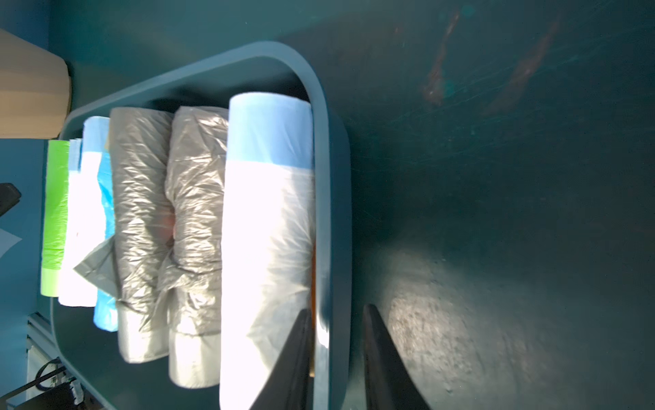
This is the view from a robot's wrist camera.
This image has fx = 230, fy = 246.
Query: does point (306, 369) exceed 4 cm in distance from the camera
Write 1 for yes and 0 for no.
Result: 1
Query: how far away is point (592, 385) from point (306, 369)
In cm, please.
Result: 15.8 cm
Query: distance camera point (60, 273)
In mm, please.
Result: I'd estimate 226 mm.
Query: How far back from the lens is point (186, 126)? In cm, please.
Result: That's 13.6 cm.
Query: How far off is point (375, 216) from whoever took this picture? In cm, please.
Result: It's 17.2 cm away.
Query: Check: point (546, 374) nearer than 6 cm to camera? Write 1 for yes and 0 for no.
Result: 0
